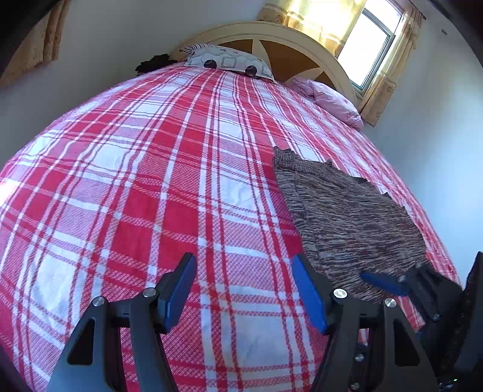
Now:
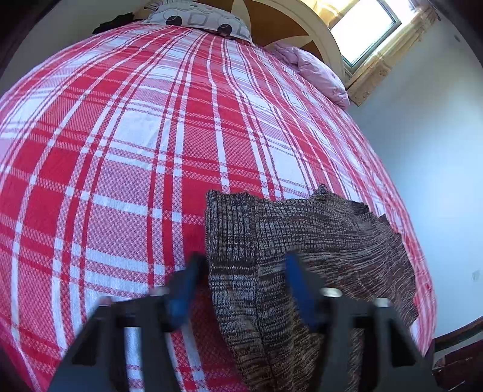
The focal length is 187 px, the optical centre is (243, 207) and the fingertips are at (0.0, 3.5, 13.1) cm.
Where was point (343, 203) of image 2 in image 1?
[347, 175]
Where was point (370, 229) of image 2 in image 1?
[368, 190]
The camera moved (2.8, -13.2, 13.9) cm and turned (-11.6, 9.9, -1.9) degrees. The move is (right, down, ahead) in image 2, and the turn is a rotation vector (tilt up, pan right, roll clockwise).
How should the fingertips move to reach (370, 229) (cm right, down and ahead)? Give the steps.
Match in image 1: (368, 190)
Lens distortion: too large to triangulate
Estimated depth ≈ 22.6 cm
Right of the camera ≈ 18.7 cm
Down from the camera ≈ 3.3 cm
From the fingertips = (right, down, depth) - fingertips = (18.7, 3.3, 22.6) - (0.0, 3.5, 13.1) = (18.7, -0.2, 9.5) cm
Between the fingers? no
